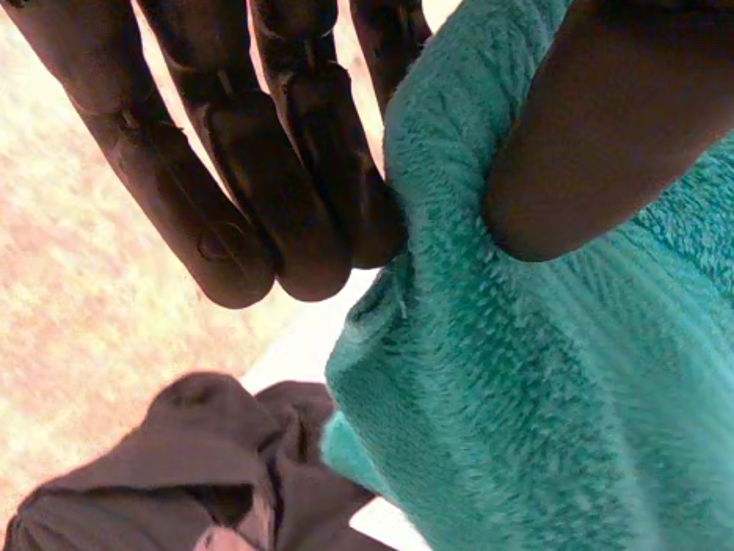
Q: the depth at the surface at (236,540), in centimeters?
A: Approx. 30.2cm.
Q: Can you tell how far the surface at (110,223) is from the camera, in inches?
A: Approx. 24.2in.
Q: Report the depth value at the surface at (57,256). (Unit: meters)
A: Approx. 0.599m.
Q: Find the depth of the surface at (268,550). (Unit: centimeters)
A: Approx. 30.1cm.
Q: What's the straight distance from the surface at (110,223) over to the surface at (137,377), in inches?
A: Approx. 6.4in.
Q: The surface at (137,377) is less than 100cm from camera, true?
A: Yes.
